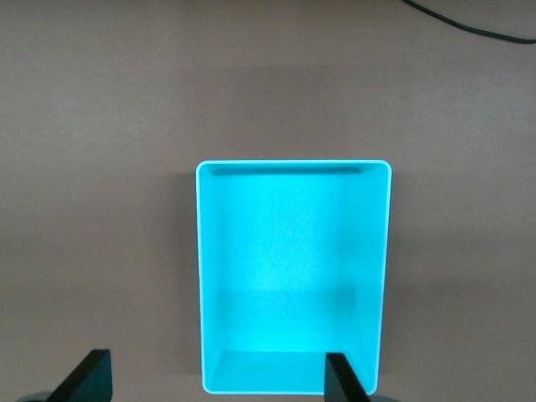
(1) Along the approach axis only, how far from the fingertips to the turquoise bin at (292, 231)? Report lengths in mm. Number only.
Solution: 398
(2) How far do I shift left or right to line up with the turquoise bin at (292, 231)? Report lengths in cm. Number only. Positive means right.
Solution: +8.7
